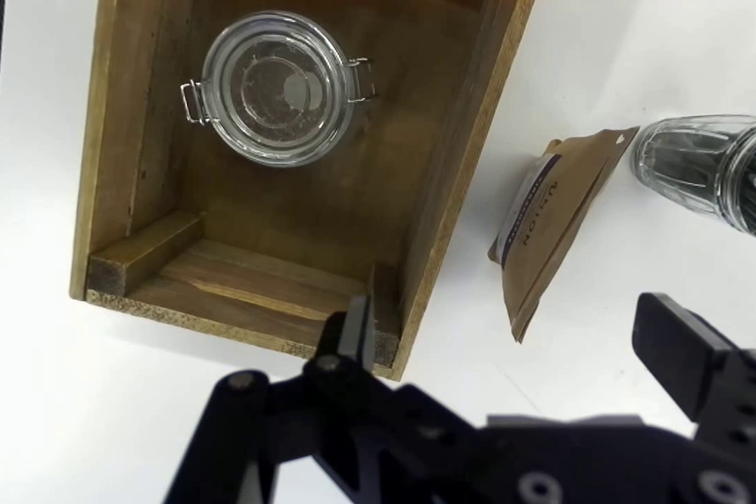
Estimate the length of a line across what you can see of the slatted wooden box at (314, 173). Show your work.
Real span ~ 22.0 cm
Edges: (84, 151), (466, 189)
Span in the image = sqrt((466 - 84)**2 + (189 - 151)**2) = 384 px
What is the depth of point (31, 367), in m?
0.47
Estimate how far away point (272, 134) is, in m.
0.31
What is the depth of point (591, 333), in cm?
48.5
